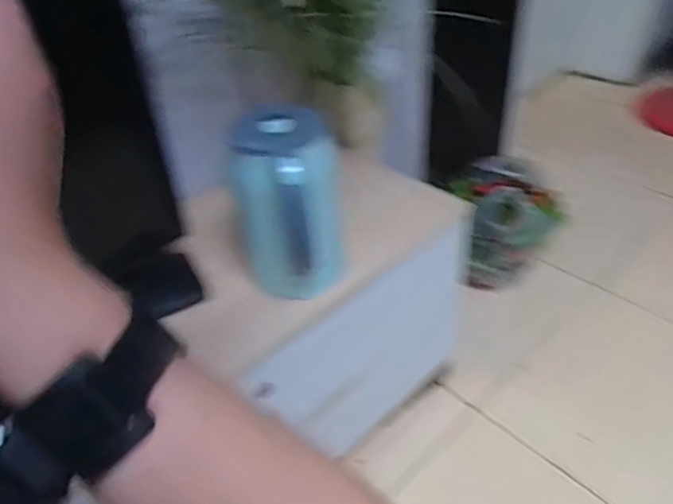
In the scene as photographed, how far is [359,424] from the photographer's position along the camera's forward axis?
1002 millimetres

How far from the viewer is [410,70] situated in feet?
3.798

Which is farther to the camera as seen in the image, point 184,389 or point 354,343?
point 354,343

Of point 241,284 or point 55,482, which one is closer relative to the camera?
point 55,482

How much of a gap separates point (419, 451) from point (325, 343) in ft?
1.379

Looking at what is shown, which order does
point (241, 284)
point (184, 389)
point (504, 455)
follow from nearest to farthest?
1. point (184, 389)
2. point (241, 284)
3. point (504, 455)

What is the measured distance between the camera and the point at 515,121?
1759mm

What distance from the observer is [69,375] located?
179 millimetres

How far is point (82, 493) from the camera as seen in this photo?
0.201 meters

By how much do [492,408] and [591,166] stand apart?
125.5 cm

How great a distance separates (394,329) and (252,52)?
1.765ft

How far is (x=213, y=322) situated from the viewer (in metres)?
0.810

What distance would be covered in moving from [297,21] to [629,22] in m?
1.910

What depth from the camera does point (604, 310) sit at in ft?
4.682

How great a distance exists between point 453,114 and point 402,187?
36.35 inches

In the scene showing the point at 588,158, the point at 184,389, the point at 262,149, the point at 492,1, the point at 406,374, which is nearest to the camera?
the point at 184,389

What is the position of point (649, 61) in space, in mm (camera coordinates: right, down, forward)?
(1300, -791, 2282)

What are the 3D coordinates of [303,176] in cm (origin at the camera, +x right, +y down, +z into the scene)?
(-3.8, -8.8, 63.9)

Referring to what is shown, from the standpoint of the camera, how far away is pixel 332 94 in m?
0.981

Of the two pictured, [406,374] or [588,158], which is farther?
[588,158]

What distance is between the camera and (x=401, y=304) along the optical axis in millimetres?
905

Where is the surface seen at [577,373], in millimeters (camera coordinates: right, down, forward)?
(561, 282, 1278)

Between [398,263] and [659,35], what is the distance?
205.6 centimetres
